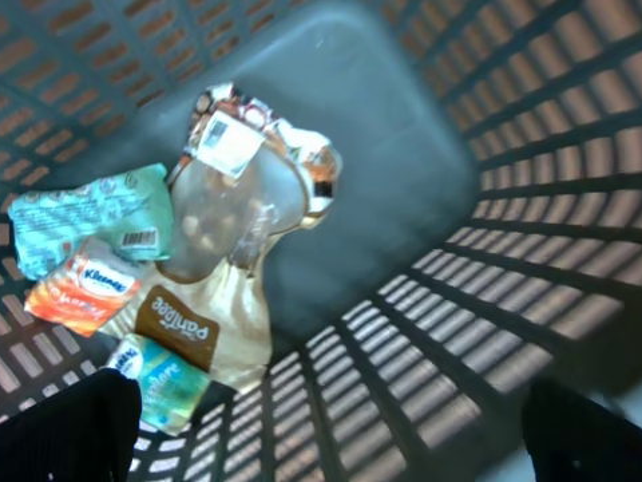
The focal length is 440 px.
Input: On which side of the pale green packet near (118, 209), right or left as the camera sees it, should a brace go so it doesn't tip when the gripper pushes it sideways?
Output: left
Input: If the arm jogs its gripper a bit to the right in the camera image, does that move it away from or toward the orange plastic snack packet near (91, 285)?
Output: away from
